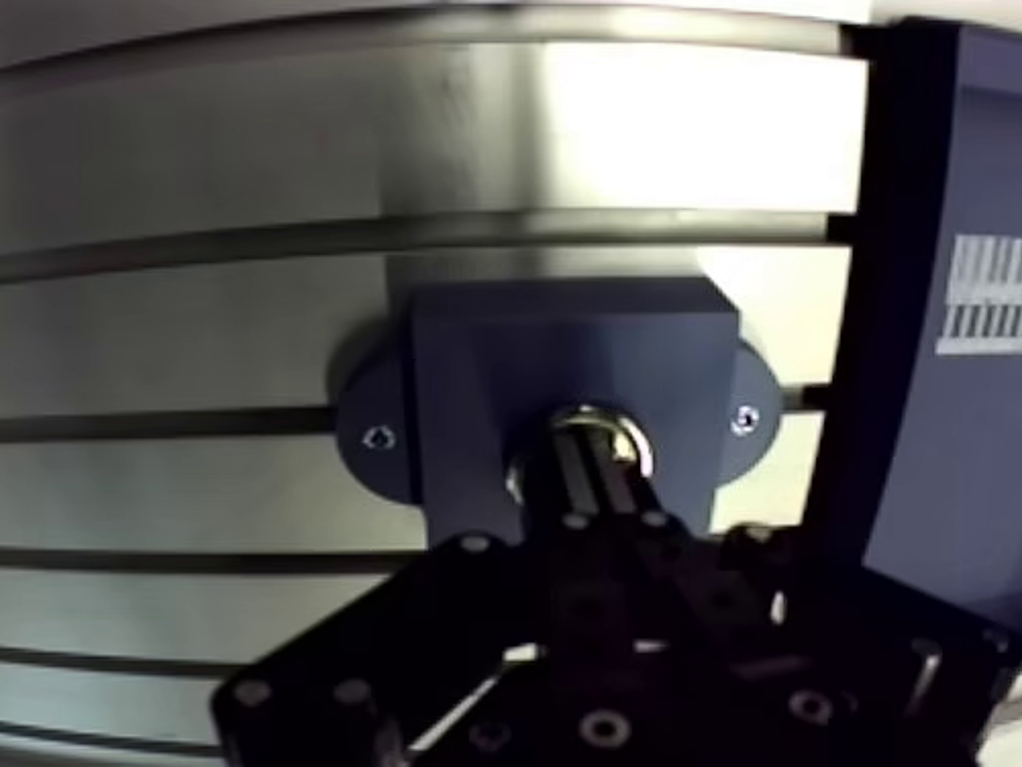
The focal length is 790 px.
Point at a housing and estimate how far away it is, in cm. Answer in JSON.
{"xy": [570, 347], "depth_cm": 17.2}
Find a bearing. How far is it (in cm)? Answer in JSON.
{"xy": [625, 433], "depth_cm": 17.6}
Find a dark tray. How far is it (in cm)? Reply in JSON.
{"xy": [1008, 470], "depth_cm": 21.1}
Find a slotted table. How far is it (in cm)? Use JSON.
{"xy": [192, 307], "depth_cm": 19.3}
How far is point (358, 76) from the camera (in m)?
0.167
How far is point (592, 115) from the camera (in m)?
0.172
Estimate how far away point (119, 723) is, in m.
0.273
